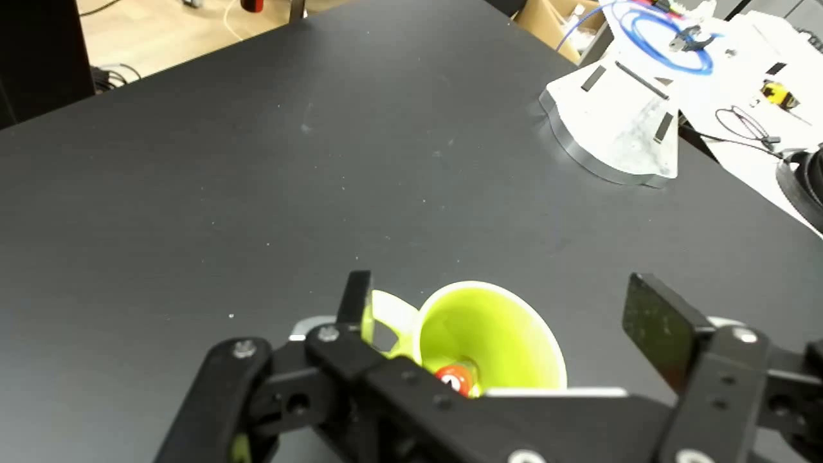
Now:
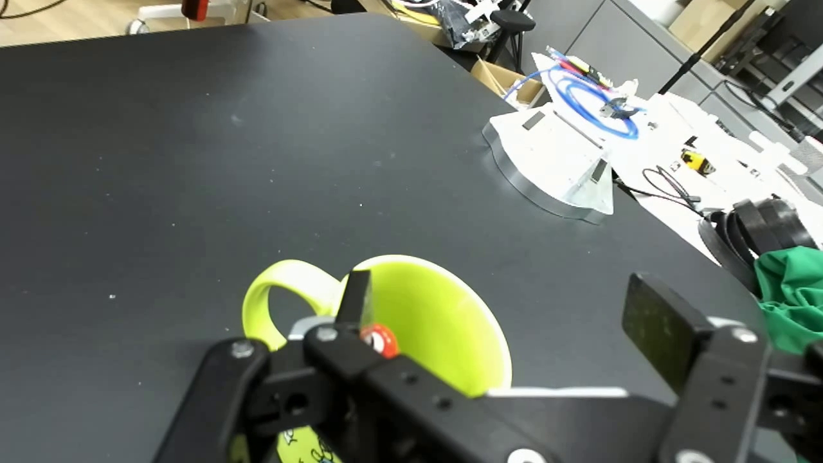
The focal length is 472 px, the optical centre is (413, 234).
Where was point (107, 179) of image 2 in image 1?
[209, 207]
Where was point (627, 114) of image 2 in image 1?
[701, 45]
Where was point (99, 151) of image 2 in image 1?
[199, 180]
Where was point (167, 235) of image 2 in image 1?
[263, 253]
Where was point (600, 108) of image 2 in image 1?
[670, 42]
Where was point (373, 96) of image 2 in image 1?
[427, 78]
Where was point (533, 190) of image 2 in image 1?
[591, 160]
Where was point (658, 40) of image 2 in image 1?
out of view
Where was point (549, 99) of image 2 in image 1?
[612, 38]
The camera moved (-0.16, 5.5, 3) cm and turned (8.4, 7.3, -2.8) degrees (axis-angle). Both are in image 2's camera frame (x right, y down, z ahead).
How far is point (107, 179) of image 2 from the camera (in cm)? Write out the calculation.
Match in image 1: (209, 207)
Lens distortion: small
Corrected for the turn = (209, 207) rotated by (-8.4, -7.3, 2.8) degrees = (133, 265)
Disparity in y = 265 - 179 = 86 px
Pixels from centre = 265 - 234 = 31 px
Depth = (focal length * move down - pixels from centre * move ahead) / disparity = (472 * 5.5 - 31 * 3) / 86 = (2596 - 93) / 86 = 2503 / 86 = 29.1 cm
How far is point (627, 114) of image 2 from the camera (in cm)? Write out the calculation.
Match in image 1: (701, 45)
Lens distortion: small
Corrected for the turn = (701, 45) rotated by (-8.4, -7.3, 2.8) degrees = (620, 142)
Disparity in y = 142 - 114 = 28 px
Pixels from centre = 142 - 234 = -92 px
Depth = (focal length * move down - pixels from centre * move ahead) / disparity = (472 * 5.5 - (-92) * 3) / 28 = (2596 - (-276)) / 28 = 2872 / 28 = 102.6 cm
